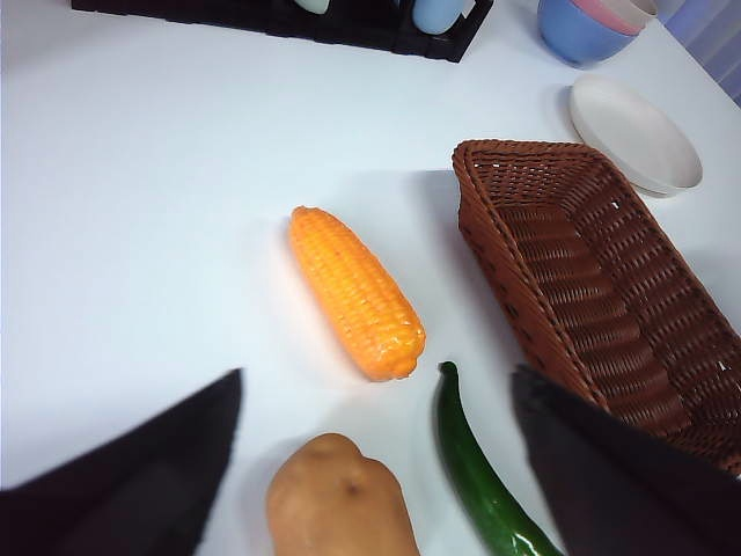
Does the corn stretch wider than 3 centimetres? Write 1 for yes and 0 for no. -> 1
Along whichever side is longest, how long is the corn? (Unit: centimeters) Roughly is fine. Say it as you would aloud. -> Fourteen centimetres
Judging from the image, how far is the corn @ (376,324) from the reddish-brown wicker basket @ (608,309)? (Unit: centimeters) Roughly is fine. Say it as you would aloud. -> Twenty-four centimetres
